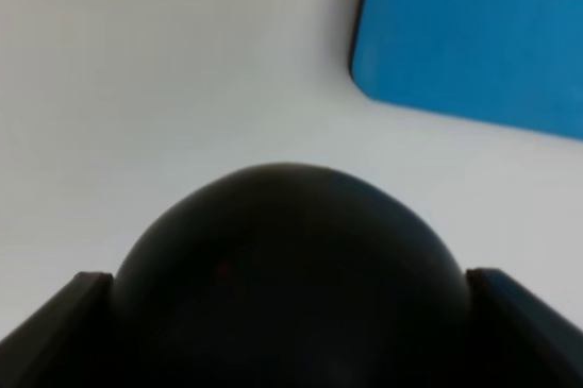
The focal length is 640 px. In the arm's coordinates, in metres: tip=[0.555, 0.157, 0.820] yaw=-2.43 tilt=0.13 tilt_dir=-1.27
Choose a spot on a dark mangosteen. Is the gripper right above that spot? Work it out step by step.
Dark mangosteen: pixel (287, 260)
Spot straight below the gripper: (261, 153)
Gap right in the picture ≈ -0.002 m
Gap up in the picture ≈ 0.025 m, ignoring height (the point only appears below the landing spot because of the viewpoint)
Picture right, in the arm's axes = (cos(yaw), sin(yaw)) = (cos(-2.43), sin(-2.43)) = (-0.757, -0.653)
Picture up, in the arm's axes = (-sin(yaw), cos(yaw)) = (0.653, -0.757)
Move = gap right × picture right + gap up × picture up = -0.002 × (-0.757, -0.653) + 0.025 × (0.653, -0.757) = (0.018, -0.018) m
New position = tip + move = (0.555, 0.157) + (0.018, -0.018) = (0.573, 0.139) m
Length of the move = √(0.018² + (-0.018)²) = 0.025 m
Lined up (within 0.02 m)? 0.025 ≥ 0.02, so no
